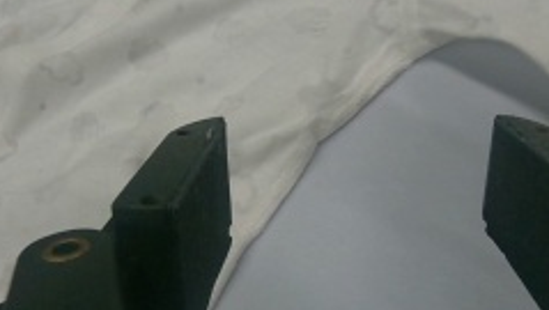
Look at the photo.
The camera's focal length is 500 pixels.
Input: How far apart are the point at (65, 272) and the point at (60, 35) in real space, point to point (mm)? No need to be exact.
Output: 183
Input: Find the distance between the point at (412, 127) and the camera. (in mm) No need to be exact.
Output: 160
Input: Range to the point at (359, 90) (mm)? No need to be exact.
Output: 169
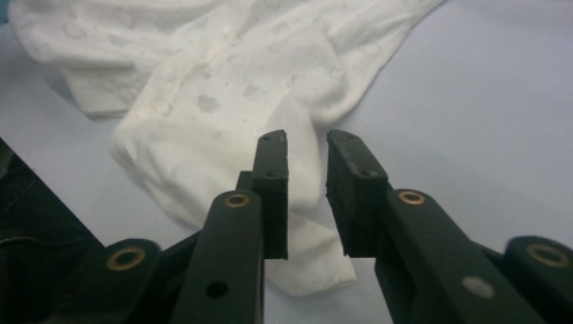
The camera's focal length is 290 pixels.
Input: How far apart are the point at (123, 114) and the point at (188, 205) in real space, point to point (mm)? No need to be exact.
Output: 125
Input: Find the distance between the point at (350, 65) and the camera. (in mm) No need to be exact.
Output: 206
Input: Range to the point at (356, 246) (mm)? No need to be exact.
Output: 84
